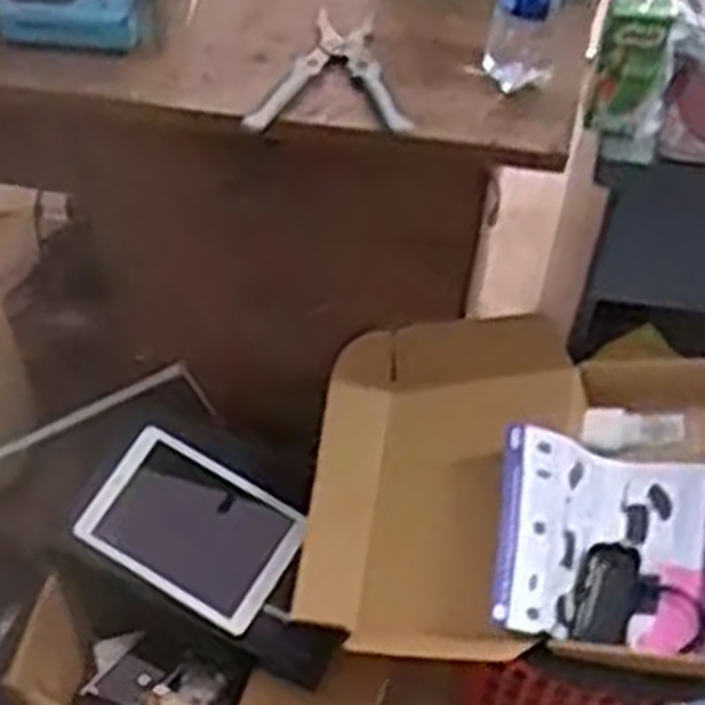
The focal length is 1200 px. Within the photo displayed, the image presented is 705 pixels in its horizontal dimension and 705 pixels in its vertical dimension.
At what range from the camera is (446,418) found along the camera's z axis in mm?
1320

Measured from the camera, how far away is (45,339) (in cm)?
174.7

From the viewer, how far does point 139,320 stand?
1406mm

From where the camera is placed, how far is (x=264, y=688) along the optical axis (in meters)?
1.335

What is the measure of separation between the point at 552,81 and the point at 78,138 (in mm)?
476

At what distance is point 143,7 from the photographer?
1.140m

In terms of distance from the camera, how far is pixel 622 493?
1272 millimetres

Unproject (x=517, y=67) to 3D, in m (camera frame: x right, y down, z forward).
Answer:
(0.138, -0.244, 1.135)

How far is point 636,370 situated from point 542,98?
1.000ft

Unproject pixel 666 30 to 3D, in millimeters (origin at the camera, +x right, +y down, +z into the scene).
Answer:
(236, -242, 1024)

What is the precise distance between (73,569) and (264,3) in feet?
2.166

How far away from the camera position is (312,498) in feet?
4.356

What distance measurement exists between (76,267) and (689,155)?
2.753ft

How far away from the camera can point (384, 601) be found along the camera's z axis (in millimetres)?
1273

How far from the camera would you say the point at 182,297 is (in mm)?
1392

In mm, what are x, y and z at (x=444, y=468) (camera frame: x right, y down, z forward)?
(96, 126, 1308)

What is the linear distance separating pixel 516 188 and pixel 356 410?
573mm

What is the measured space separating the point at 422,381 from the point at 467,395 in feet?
0.172
